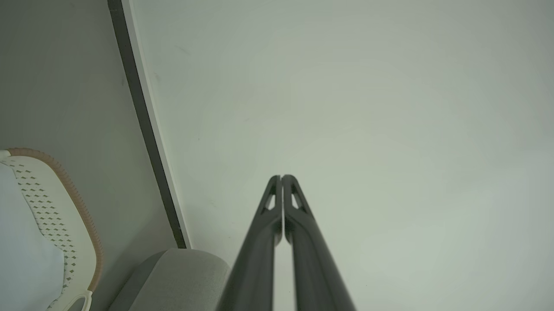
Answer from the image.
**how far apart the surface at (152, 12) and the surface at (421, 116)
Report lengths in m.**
0.875 metres

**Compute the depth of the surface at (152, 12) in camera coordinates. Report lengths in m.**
0.573 metres

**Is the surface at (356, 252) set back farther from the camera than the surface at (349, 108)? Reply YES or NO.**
YES

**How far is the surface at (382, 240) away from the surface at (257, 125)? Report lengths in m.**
0.761 metres

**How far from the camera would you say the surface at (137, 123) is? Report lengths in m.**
0.715 metres

